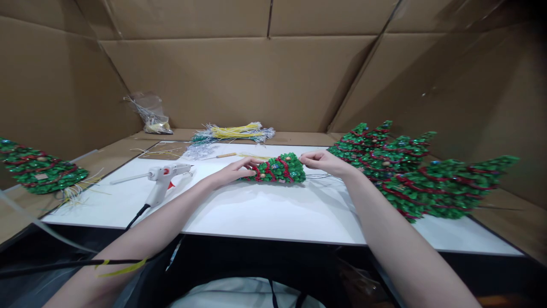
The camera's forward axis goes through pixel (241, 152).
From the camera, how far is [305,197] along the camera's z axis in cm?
31.3

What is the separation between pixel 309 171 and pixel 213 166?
11.45 inches

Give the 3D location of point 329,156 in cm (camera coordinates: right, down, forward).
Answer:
(19.2, 1.1, 29.1)

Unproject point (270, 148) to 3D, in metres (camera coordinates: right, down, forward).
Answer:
(0.116, -0.022, 0.528)

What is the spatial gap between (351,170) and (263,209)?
206 millimetres

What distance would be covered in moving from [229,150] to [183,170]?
210 mm

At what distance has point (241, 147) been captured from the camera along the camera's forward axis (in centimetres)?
53.1

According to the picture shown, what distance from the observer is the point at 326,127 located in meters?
0.648

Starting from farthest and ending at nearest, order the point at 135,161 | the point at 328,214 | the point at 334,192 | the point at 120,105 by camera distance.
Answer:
the point at 120,105 > the point at 135,161 > the point at 334,192 > the point at 328,214

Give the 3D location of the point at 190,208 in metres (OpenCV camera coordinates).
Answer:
(-0.096, 0.140, 0.253)

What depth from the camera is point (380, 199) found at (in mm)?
229

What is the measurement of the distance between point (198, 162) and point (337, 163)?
377 millimetres

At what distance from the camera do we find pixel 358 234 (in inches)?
9.41

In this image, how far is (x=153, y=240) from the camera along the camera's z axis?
20.4 centimetres

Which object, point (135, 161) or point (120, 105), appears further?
point (120, 105)

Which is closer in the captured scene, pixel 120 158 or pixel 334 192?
pixel 334 192

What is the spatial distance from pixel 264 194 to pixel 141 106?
29.30 inches

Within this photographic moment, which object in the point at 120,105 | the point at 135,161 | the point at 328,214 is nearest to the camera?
the point at 328,214

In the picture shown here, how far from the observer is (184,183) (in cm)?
35.6

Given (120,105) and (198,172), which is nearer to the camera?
(198,172)

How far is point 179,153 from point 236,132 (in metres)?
0.251

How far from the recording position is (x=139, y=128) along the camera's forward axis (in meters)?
0.681

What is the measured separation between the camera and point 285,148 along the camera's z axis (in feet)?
1.743
